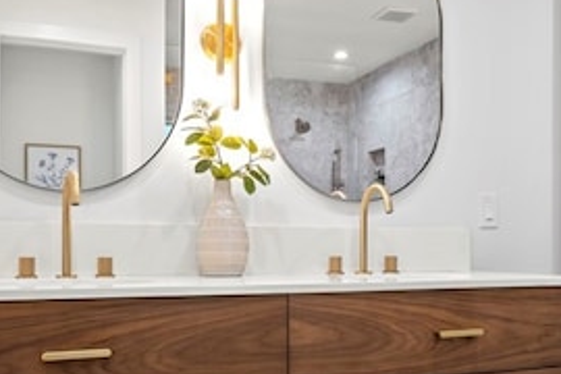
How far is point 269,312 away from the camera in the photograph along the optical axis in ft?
4.69

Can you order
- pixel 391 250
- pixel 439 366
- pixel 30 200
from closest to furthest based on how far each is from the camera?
pixel 439 366 → pixel 30 200 → pixel 391 250

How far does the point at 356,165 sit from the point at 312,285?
32.0 inches

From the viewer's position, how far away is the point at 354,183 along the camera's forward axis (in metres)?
2.22

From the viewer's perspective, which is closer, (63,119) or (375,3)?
(63,119)

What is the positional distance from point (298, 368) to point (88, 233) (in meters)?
0.75

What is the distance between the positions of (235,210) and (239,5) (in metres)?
0.67

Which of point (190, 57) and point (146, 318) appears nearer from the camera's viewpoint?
point (146, 318)

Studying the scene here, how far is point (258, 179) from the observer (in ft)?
6.55

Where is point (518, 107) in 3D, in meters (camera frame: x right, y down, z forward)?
(0.87, -0.29, 2.50)

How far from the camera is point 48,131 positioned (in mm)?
1902

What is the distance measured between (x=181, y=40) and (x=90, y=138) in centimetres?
40

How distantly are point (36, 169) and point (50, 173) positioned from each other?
39mm

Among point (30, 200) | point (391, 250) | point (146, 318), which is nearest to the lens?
point (146, 318)

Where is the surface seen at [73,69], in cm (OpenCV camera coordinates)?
(-58, -32, 194)

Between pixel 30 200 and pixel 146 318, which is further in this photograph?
pixel 30 200

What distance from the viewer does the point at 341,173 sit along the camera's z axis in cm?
221

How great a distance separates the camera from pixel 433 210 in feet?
7.62

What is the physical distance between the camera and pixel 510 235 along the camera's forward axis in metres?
2.44

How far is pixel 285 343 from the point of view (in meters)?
1.44

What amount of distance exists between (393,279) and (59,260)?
35.4 inches

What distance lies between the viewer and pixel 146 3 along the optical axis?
6.66ft

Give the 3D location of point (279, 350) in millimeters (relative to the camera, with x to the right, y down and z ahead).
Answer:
(-2, 352, 1429)
